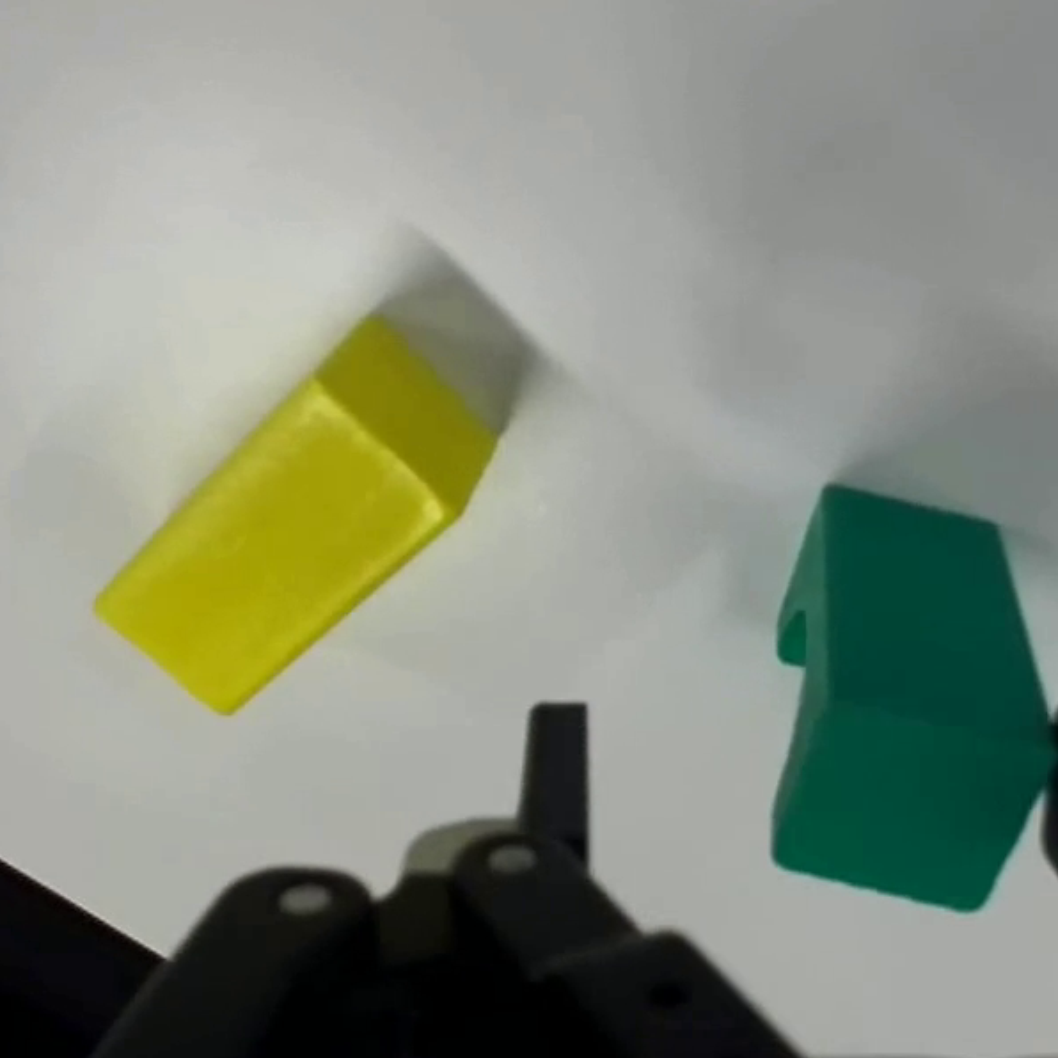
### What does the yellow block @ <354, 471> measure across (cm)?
2.8 cm

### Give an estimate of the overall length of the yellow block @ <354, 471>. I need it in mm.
64 mm

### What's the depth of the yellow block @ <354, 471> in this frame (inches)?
7.4 in

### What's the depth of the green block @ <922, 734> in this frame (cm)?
16.2 cm

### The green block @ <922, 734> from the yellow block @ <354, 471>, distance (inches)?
3.4 in

